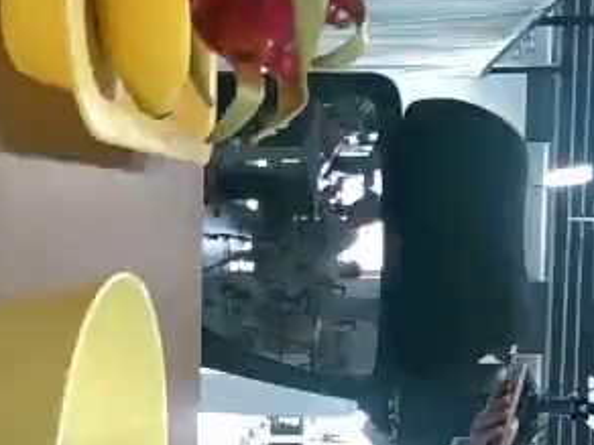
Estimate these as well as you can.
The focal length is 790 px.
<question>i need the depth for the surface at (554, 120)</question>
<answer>6535 mm</answer>
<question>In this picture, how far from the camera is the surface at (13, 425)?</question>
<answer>162 mm</answer>
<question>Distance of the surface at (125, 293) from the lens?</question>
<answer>225 mm</answer>
